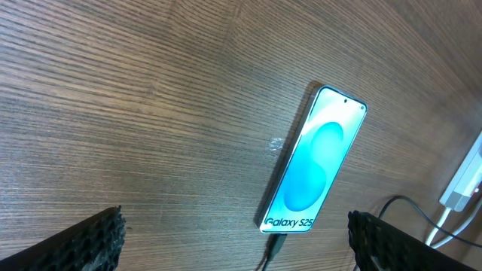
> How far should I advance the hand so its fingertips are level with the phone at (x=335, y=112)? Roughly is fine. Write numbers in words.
five inches
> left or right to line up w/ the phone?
right
